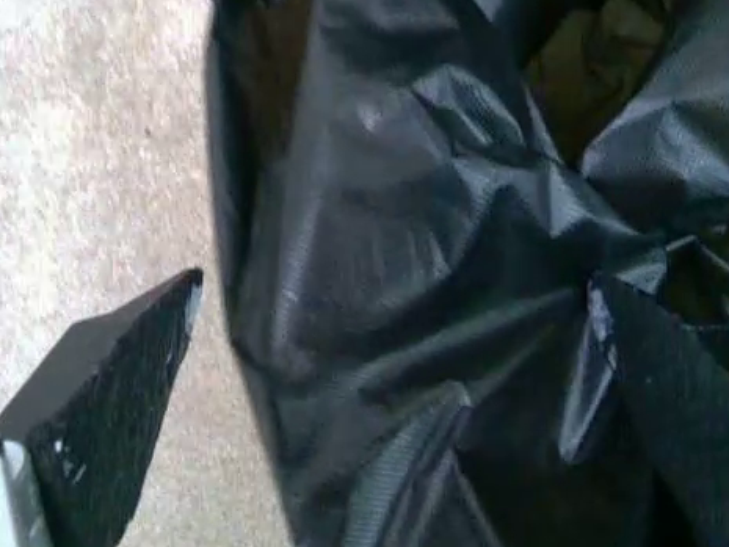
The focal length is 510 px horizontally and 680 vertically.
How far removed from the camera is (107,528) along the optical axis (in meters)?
0.087

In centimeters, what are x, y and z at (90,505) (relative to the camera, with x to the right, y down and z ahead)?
(-4.5, 2.9, 8.1)

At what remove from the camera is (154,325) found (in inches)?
4.03

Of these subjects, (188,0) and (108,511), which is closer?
(108,511)

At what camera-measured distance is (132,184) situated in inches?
14.96

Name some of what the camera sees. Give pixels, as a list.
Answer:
- bag (405, 317)

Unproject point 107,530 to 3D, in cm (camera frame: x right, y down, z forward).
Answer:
(-4.5, 3.4, 8.7)

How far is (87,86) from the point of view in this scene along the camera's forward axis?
38.6 cm

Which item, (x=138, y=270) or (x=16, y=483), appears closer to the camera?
(x=16, y=483)

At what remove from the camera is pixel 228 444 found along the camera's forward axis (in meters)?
0.358

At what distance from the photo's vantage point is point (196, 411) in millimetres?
359

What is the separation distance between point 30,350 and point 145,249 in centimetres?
9.3

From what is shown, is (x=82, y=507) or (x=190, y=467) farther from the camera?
(x=190, y=467)

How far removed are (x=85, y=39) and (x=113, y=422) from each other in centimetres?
38.2

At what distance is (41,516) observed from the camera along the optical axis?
71 millimetres

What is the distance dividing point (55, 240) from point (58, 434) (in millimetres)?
344

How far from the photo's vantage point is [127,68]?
1.290ft

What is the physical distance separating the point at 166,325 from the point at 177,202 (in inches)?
11.66
